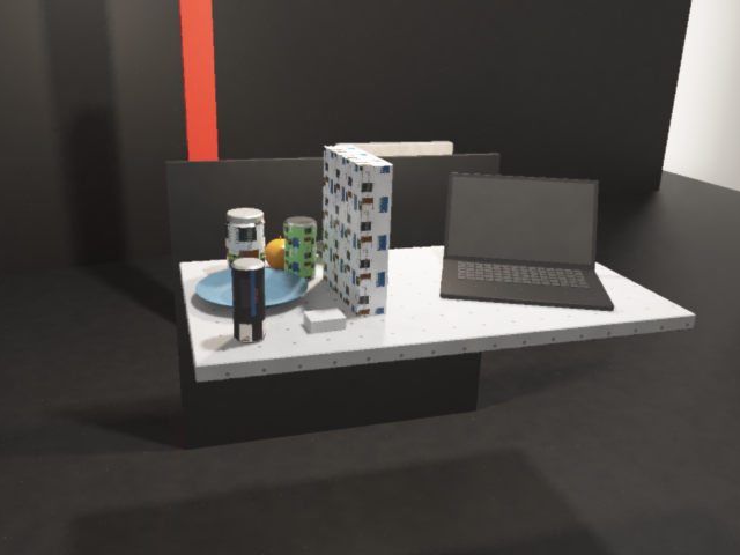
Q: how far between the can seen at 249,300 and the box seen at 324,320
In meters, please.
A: About 0.14 meters.
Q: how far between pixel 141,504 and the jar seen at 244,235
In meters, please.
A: About 0.86 meters.
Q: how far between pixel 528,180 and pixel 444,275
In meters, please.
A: About 0.32 meters.
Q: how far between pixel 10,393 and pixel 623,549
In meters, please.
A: About 1.95 meters.
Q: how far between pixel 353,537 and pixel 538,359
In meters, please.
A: About 1.25 meters.
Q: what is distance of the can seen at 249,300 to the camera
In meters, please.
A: About 1.11 meters.
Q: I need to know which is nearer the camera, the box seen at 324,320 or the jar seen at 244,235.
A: The box.
